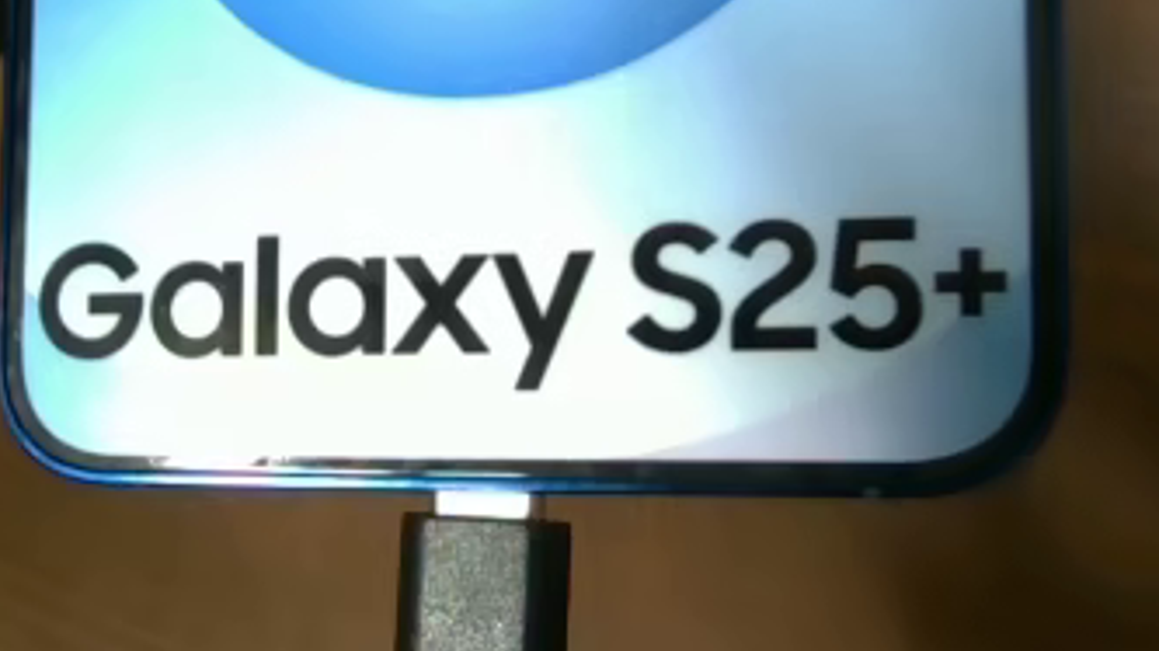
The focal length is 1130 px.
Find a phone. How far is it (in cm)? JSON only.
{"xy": [537, 175], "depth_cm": 7.5}
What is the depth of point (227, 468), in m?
0.08
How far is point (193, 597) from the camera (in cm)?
29.9
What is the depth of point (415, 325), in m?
0.08
